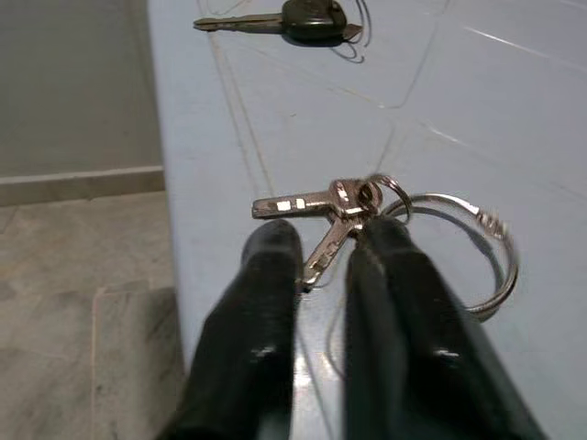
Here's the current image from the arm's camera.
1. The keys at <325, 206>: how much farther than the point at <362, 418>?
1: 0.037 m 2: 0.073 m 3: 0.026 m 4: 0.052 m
1
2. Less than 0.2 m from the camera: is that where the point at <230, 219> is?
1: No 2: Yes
2
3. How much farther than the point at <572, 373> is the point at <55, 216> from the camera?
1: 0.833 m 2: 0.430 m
1
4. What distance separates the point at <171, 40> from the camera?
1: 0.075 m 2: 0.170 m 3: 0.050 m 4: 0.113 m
2
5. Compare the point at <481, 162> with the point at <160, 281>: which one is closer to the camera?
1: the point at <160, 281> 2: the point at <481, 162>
2
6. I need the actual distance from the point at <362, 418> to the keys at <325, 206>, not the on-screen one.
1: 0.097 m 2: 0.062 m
2
